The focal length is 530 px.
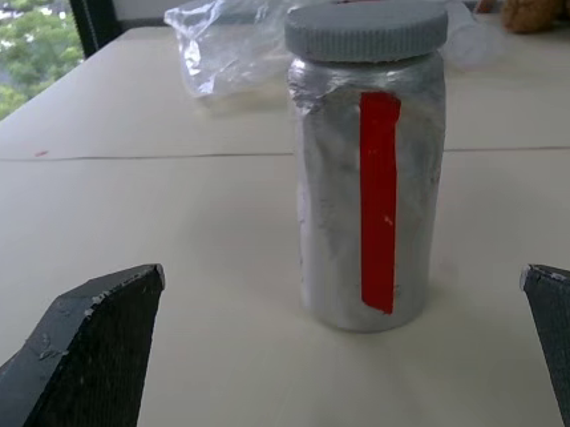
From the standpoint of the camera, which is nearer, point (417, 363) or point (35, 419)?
point (35, 419)

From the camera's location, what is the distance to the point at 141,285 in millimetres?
90

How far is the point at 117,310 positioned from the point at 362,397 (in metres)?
0.113

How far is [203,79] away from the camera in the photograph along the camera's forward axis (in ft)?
1.400

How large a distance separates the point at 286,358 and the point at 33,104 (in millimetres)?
375

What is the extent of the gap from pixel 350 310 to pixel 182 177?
0.166 metres

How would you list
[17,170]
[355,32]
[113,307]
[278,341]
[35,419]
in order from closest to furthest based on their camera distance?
[35,419] < [113,307] < [355,32] < [278,341] < [17,170]

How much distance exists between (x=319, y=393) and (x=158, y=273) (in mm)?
94

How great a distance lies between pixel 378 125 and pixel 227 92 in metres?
0.275

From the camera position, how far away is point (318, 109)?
16.2 cm

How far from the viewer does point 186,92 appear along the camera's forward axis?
0.445 meters

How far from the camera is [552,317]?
0.293 feet

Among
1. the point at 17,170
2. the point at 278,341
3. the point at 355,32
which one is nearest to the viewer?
the point at 355,32

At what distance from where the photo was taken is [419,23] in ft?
0.489

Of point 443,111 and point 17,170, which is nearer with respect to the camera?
point 443,111

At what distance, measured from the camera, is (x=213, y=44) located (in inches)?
17.42

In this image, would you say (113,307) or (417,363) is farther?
(417,363)

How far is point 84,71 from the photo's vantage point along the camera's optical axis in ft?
1.752

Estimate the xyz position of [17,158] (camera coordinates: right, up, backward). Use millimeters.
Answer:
(-186, 38, -369)

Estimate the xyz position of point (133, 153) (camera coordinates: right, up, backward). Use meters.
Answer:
(-0.102, 0.040, -0.358)

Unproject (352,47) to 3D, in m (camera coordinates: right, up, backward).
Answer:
(0.019, 0.047, -0.150)

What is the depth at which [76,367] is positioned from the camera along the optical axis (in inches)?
2.54
